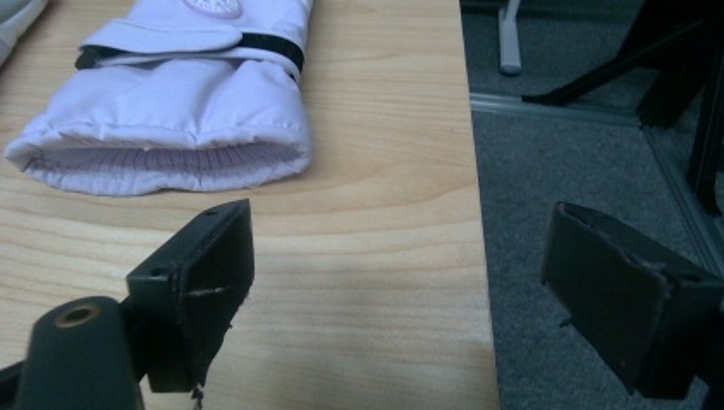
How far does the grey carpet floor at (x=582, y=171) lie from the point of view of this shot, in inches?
39.7

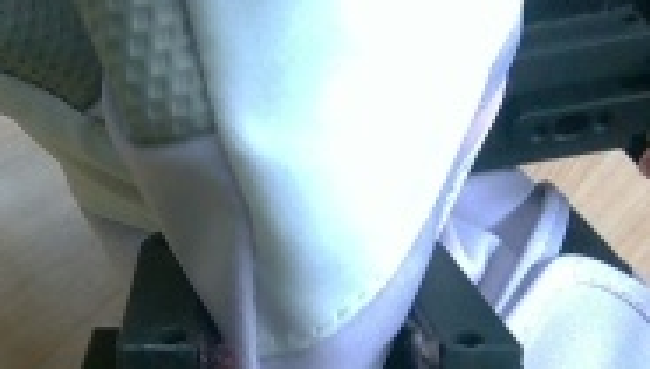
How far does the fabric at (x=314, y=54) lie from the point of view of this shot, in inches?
3.0

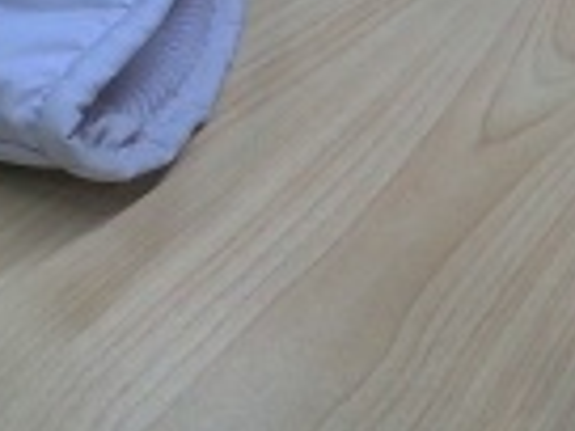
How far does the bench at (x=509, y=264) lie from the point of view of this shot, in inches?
7.3

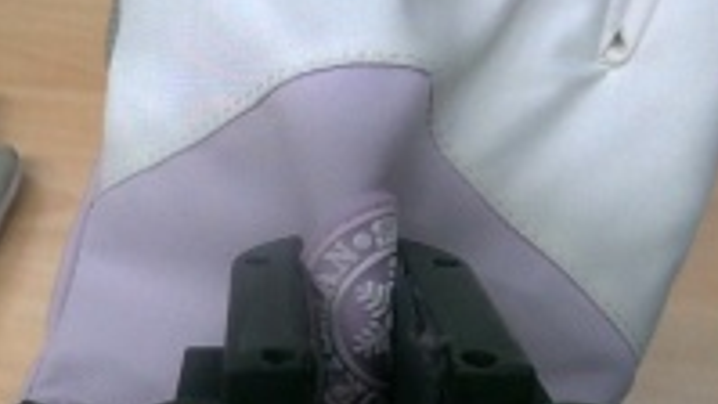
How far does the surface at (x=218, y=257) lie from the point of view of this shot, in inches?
4.2

